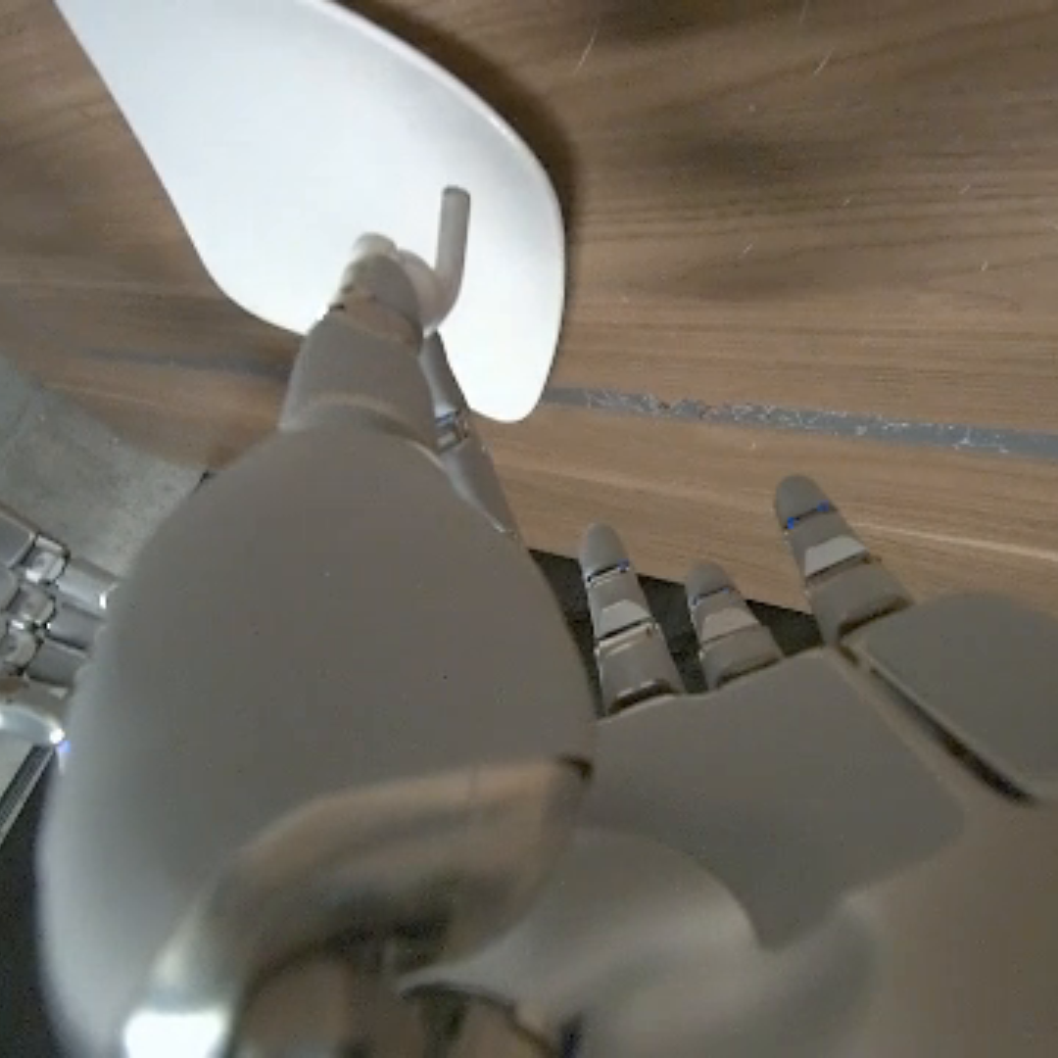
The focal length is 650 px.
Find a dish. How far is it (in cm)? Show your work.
Pixel: (310, 133)
Edges: (86, 55), (561, 293)
Span in pixels = sqrt((561 - 86)^2 + (293 - 55)^2) = 531 px
Real span: about 21.3 cm
Distance from the camera = focal length * real span / span in pixels = 650 * 21.3 / 531 = 26.1 cm
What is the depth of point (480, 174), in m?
0.248
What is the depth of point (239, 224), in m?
0.335
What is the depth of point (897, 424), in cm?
31.2
